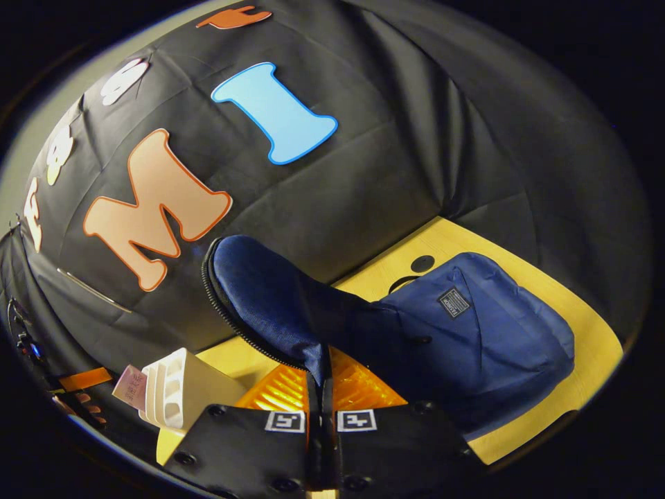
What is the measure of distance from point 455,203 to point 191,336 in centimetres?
31.2

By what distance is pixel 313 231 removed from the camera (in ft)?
0.530

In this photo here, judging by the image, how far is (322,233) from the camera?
0.164 metres

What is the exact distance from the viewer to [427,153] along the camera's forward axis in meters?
0.155

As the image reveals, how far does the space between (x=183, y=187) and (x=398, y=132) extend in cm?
16.5

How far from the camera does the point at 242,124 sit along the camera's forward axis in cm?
11.8

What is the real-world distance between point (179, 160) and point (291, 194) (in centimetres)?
8.7

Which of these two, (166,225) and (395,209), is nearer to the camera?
(166,225)

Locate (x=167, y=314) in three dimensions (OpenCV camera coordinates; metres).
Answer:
(-0.159, 0.070, 0.160)

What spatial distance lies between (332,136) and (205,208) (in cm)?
10.6

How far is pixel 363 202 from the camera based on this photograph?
0.162 m

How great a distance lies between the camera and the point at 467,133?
14.3 centimetres

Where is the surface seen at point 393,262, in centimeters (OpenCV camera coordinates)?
(4.8, 1.1, 17.0)

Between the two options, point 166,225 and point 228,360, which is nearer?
point 166,225

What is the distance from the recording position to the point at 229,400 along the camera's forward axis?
10.4cm

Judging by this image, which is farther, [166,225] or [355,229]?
[355,229]

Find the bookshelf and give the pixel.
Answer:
[175,394]

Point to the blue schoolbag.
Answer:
(488,332)

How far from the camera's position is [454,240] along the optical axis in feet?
0.491
